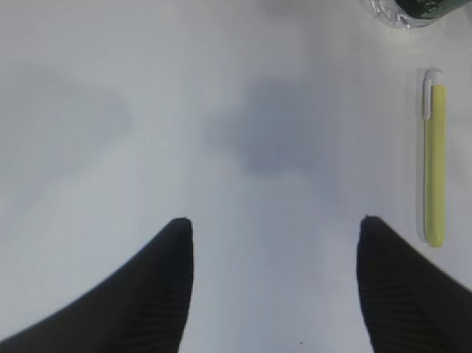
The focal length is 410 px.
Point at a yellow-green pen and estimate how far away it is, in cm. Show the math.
Position in the image: (434, 91)
Edge pixels: (434, 69), (434, 247)
Size in the image = 247 - 69 = 178 px
True size ≈ 13.2 cm
Depth = focal length × true size / size in the image = 410 × 13.2 / 178 = 30.4 cm
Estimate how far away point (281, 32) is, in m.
0.290
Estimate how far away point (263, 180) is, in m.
0.276
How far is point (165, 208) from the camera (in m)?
0.259
